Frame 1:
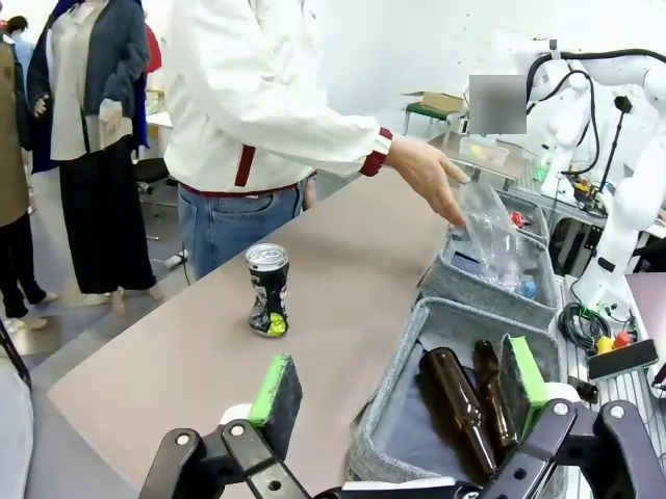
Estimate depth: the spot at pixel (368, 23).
284.1 centimeters

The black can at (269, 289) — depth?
48.9 centimeters

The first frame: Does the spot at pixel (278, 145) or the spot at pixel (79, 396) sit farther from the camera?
The spot at pixel (278, 145)

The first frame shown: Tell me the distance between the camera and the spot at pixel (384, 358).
53.2 centimeters

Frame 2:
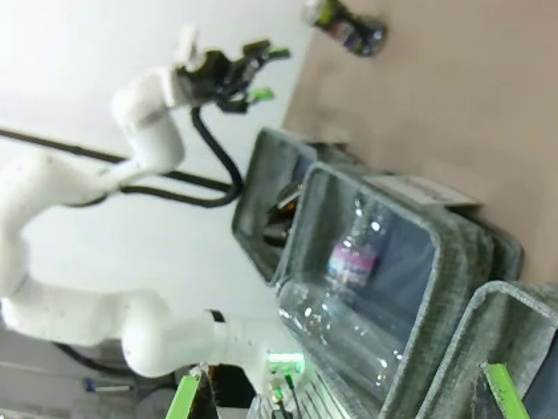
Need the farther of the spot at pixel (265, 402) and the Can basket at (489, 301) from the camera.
The spot at pixel (265, 402)

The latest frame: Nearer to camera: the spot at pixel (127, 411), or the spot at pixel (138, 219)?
The spot at pixel (138, 219)

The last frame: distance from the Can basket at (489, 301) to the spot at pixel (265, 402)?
88.9 centimeters

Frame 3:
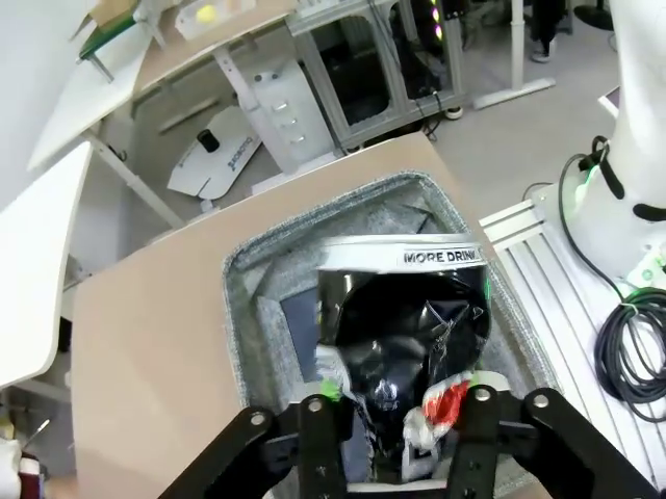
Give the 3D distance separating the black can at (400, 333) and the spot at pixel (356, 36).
173.6 centimeters

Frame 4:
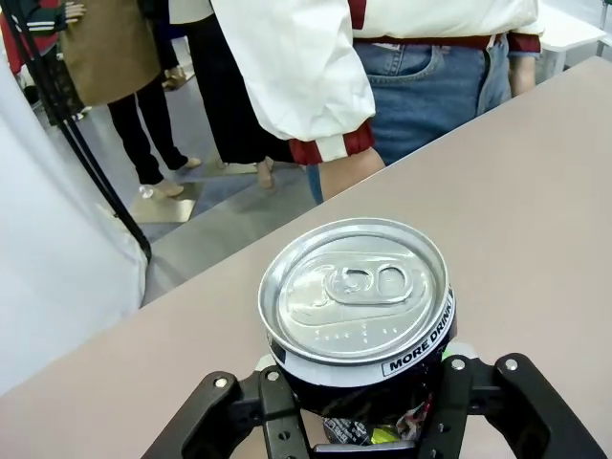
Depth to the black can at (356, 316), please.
9.9 centimeters

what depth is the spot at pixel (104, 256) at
107.4 centimeters

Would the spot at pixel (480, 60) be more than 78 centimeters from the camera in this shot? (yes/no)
No

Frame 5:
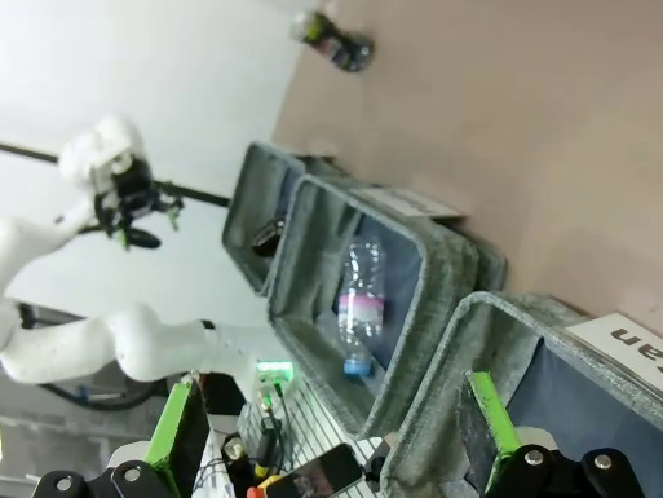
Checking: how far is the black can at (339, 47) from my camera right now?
71.1 centimeters

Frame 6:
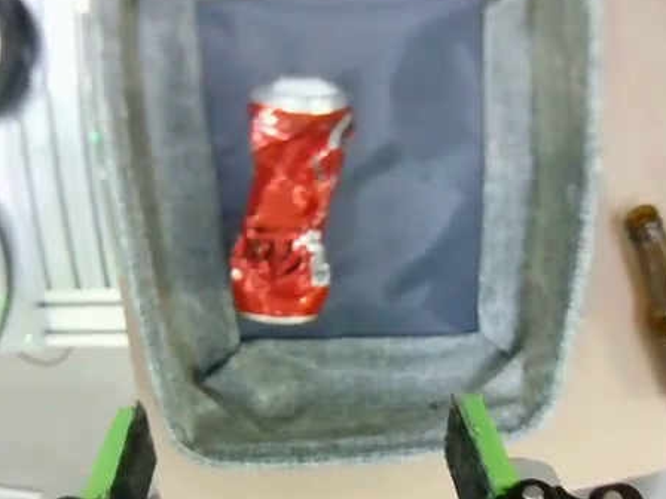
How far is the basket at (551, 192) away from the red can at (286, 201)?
14.2 centimeters

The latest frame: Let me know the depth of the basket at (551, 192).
27.6 centimeters

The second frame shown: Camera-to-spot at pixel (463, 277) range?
38.9 centimeters

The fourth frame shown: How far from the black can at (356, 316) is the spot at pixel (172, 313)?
18.6 centimeters

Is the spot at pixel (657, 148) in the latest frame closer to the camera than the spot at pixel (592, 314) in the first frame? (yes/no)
Yes

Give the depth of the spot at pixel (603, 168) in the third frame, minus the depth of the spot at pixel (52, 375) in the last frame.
-86.4 centimeters

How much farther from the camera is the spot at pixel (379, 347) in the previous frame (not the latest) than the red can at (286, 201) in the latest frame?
31.4 centimeters

